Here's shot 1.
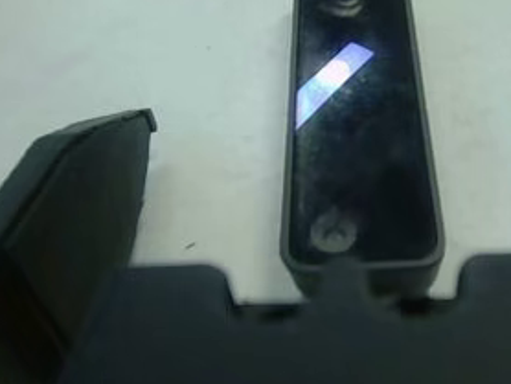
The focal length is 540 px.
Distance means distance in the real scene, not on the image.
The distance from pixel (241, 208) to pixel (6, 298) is 4.9 cm.
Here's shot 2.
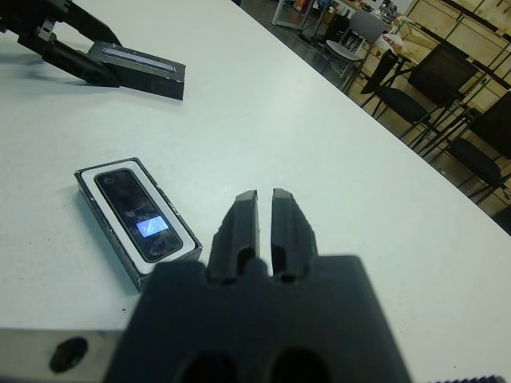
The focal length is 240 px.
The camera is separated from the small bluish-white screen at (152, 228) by 17.9 cm.
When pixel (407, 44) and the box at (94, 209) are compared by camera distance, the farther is pixel (407, 44).
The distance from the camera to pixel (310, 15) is 428.5 cm.
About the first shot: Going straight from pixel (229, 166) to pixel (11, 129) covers 5.6 cm.
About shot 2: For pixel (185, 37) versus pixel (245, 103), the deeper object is pixel (185, 37).
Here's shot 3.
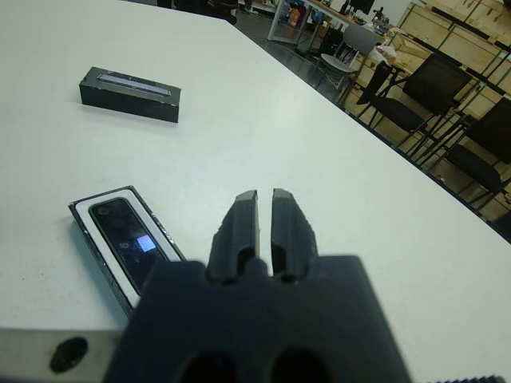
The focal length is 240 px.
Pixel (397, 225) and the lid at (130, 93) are 41.1 cm apart.
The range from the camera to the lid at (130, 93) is 29.9 cm.
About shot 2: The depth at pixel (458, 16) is 217.5 cm.
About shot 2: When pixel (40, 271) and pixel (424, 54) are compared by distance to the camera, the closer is pixel (40, 271).
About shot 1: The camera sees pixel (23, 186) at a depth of 8.9 cm.
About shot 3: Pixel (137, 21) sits 53.5 cm from the camera.
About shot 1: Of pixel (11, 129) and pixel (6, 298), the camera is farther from pixel (11, 129).
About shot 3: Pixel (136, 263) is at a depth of 17.2 cm.
